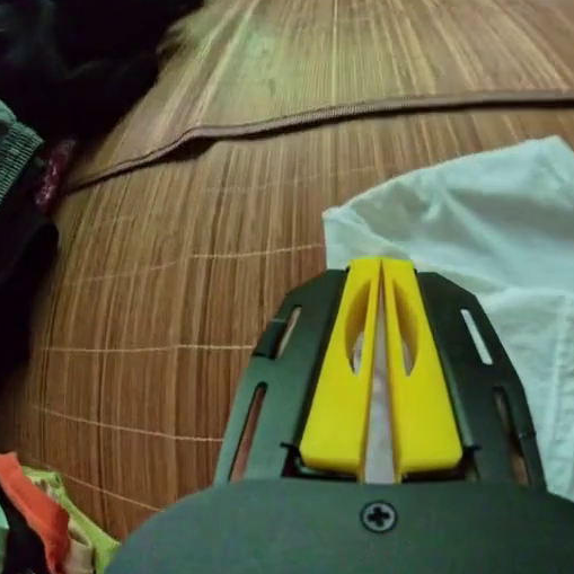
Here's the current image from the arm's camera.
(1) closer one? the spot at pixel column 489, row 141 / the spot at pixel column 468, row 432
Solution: That's the spot at pixel column 468, row 432.
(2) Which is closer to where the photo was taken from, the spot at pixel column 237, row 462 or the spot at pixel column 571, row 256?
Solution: The spot at pixel column 237, row 462 is closest.
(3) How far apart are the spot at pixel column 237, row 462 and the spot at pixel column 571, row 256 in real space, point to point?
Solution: Somewhere around 25.1 cm.
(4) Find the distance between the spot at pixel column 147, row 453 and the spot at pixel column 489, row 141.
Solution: About 41.0 cm apart.
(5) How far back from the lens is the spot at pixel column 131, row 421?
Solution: 26.0 cm or so.
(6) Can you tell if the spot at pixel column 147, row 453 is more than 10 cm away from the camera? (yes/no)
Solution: yes
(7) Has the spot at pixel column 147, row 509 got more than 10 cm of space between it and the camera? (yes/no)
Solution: yes
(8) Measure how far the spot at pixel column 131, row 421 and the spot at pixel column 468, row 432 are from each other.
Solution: ~28.4 cm
